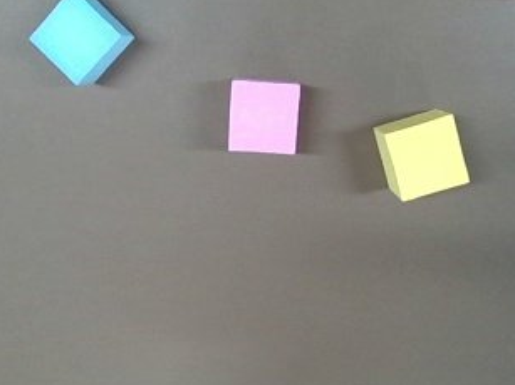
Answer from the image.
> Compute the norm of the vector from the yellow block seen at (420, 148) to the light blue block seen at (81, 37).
31 cm
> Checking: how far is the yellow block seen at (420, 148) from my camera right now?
56 cm
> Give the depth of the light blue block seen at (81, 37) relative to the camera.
57 cm
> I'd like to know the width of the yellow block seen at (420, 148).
7 cm
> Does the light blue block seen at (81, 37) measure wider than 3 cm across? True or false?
true
